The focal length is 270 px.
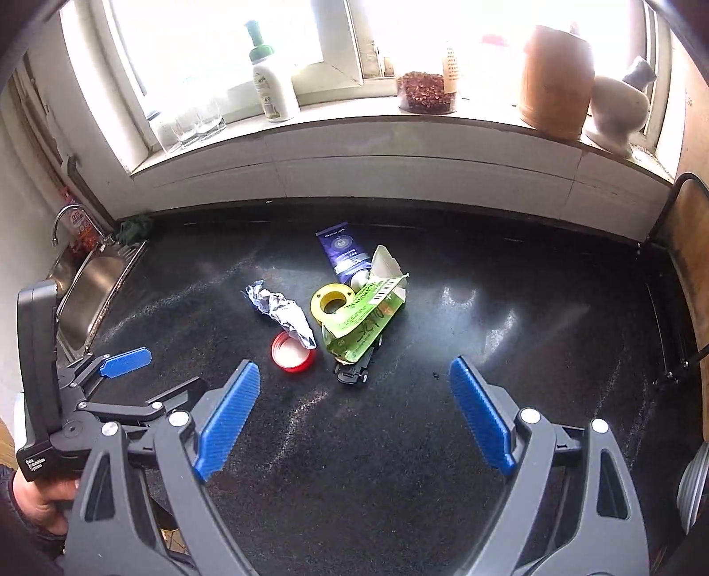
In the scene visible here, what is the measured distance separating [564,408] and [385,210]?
36.2 cm

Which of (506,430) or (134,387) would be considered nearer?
(506,430)

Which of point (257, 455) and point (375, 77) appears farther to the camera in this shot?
point (375, 77)

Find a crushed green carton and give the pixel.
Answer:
[366,321]

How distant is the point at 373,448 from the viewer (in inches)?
9.52

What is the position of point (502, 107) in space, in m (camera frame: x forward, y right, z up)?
(0.270, 0.200, 0.249)

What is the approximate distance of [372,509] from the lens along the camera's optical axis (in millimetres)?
203

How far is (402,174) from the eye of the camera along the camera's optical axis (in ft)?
1.149

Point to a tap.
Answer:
[56,223]

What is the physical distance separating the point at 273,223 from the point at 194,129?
0.266 m

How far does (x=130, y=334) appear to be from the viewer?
386 mm

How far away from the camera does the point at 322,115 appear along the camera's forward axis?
12.36 inches

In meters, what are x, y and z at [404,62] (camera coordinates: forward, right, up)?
(0.261, 0.064, 0.301)

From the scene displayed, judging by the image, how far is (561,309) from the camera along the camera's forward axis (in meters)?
0.284

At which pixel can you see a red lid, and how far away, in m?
(294, 352), 0.310 m

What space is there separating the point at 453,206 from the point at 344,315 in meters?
0.227

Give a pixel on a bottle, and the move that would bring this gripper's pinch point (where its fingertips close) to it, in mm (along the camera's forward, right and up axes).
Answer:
[270, 80], offset (147, -118, 323)

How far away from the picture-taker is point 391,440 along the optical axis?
24.4cm

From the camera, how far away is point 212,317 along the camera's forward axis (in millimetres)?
372

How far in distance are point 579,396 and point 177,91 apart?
0.810 meters

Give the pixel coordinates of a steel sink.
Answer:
(89, 293)

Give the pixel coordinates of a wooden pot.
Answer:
(556, 78)

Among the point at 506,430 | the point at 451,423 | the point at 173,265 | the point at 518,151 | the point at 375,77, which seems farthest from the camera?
the point at 173,265
